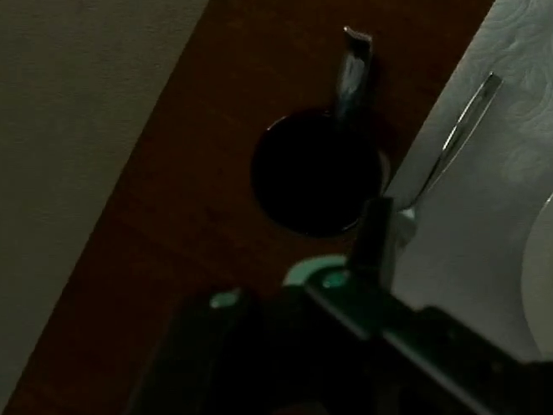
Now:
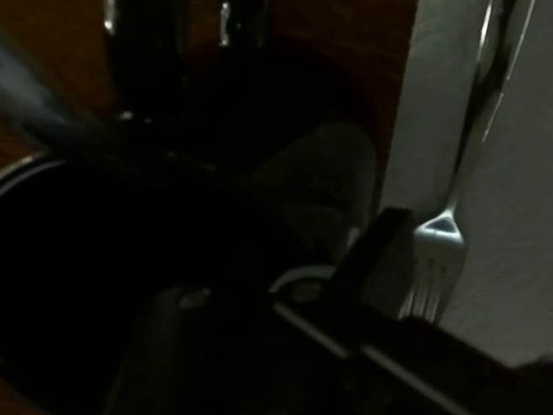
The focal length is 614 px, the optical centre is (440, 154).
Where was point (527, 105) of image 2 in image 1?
[462, 168]
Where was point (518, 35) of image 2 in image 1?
[464, 139]
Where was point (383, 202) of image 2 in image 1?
[386, 193]
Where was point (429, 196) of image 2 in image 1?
[407, 197]
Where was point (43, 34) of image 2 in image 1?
[269, 76]
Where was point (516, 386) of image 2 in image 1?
on the gripper
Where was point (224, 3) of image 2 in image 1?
[359, 87]
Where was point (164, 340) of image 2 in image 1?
on the gripper
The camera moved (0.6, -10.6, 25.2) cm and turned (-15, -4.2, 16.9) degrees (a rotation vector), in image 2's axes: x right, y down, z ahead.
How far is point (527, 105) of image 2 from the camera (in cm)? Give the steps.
Same point in image 1: (462, 168)
Lens distortion: small
Corrected for the turn = (462, 168) rotated by (15, 4.2, -16.9) degrees = (487, -8)
Disparity in y = -8 - 105 = -113 px
Pixels from centre = -8 - 154 = -162 px
Depth = (focal length · move down - pixels from centre · move ahead) / disparity = (614 · (-10.6) - (-162) · 25.2) / (-113) = (-6508.4 - (-4082.4)) / (-113) = -2426 / (-113) = 21.5 cm
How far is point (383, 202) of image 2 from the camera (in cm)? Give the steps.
Same point in image 1: (386, 193)
Lens distortion: small
Corrected for the turn = (386, 193) rotated by (15, 4.2, -16.9) degrees = (420, 41)
Disparity in y = 41 - 202 = -161 px
Pixels from centre = 41 - 154 = -113 px
Depth = (focal length · move down - pixels from centre · move ahead) / disparity = (614 · (-10.6) - (-113) · 25.2) / (-161) = (-6508.4 - (-2847.6)) / (-161) = -3660.8 / (-161) = 22.7 cm
